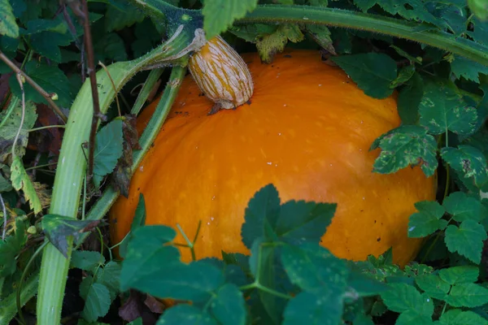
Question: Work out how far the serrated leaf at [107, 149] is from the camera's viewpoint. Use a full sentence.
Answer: The serrated leaf at [107, 149] has a depth from the camera of 1.042 metres.

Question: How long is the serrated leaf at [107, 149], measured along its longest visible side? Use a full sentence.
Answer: Measured along its longest side, the serrated leaf at [107, 149] is about 0.085 metres.

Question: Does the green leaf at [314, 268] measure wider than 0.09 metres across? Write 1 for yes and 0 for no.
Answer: 0

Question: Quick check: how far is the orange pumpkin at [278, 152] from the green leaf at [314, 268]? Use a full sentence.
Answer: distance from the orange pumpkin at [278, 152] to the green leaf at [314, 268] is roughly 0.295 metres

